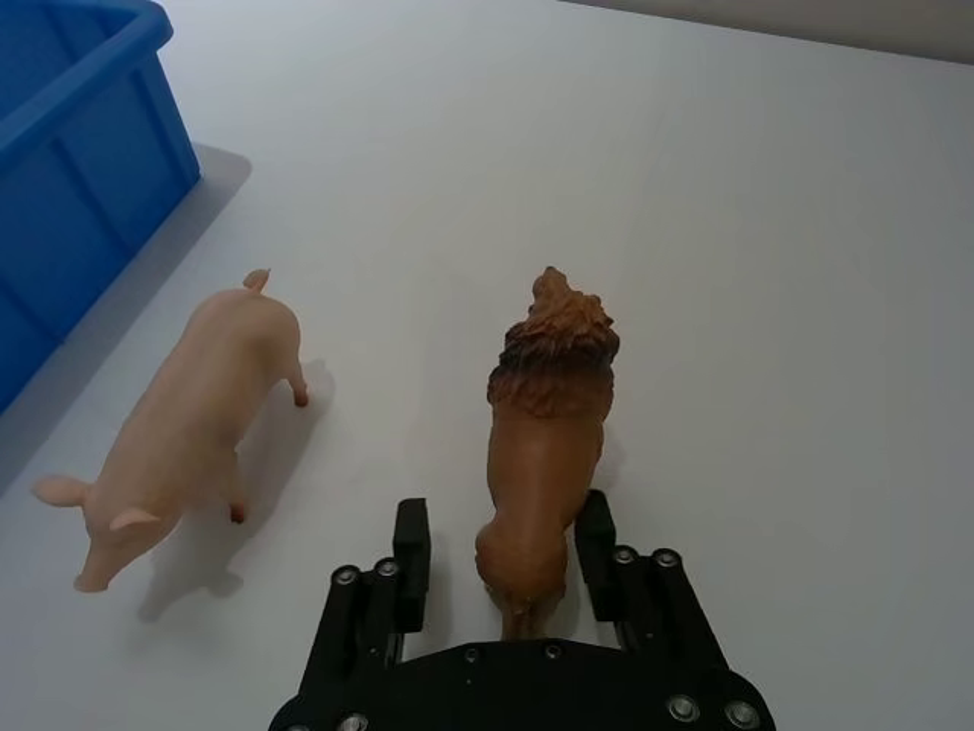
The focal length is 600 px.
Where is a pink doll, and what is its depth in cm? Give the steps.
Location: (190, 418)
Edges: (85, 561), (299, 327)
Size in pixels = √((299 - 85)² + (561 - 327)²) = 317 px
Real size ≈ 8.3 cm
Depth = focal length × real size / size in pixels = 600 × 8.3 / 317 = 15.7 cm
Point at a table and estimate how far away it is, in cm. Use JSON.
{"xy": [760, 227], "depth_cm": 27.5}
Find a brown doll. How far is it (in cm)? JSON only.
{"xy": [551, 411], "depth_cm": 15.1}
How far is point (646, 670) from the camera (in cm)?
10.6
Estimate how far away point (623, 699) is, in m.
0.10
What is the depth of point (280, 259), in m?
0.25
